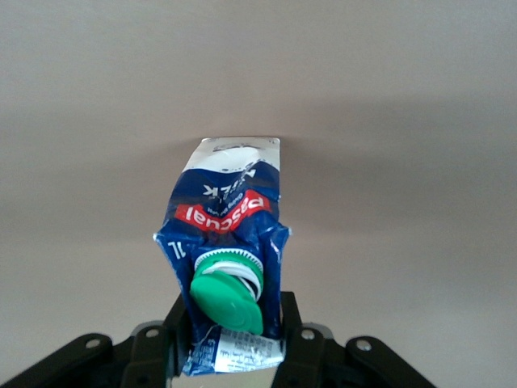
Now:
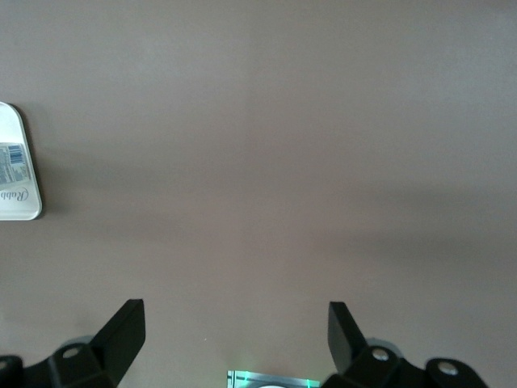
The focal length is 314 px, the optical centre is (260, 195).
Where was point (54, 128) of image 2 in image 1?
out of view
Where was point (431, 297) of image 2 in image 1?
[497, 311]
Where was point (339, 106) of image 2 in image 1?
[383, 51]
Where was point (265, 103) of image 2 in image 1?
[254, 54]
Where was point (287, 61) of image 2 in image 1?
out of view
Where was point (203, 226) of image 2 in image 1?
hidden
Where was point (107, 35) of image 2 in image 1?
out of view
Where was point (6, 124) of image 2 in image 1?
out of view
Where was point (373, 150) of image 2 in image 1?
[435, 123]
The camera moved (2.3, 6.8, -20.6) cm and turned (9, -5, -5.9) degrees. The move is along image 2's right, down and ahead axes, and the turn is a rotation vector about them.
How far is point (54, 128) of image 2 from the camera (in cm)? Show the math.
In image 1: out of view, so can't triangulate
Depth ≈ 55.8 cm
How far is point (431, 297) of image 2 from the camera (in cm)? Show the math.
In image 1: (497, 311)
Lens distortion: small
Corrected for the turn = (497, 311) rotated by (-9, 5, 5.9) degrees = (548, 413)
Disparity in x = 548 − 431 = 117 px
Pixels from centre = 548 − 260 = 288 px
Depth = (focal length × move right − pixels from centre × move ahead) / disparity = (314 × 2.3 − 288 × (-20.6)) / 117 = (722.2 − (-5932.8)) / 117 = 6655 / 117 = 56.9 cm
